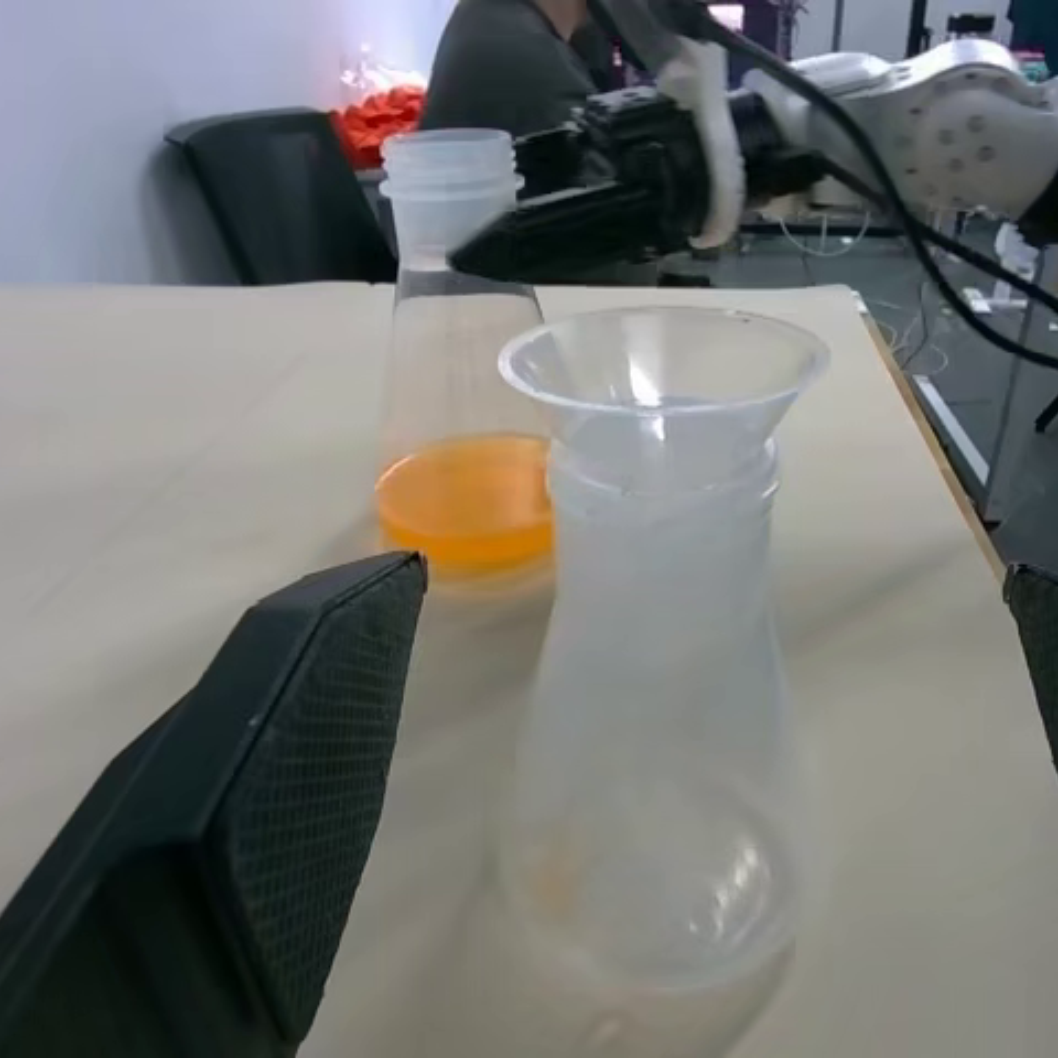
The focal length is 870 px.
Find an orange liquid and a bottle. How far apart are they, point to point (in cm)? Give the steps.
Orange liquid: pixel (433, 512), depth ≈ 30.4 cm
Bottle: pixel (452, 188), depth ≈ 25.1 cm
Offset in the image plane ≈ 9.5 cm
Depth offset = 30.4 − 25.1 = 5.3 cm
Distance = √(offset in the image plane² + depth offset²) = √(9.5² + 5.3²) = 10.9 cm
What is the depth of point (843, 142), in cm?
31.9
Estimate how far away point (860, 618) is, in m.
0.30
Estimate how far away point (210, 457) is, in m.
0.41
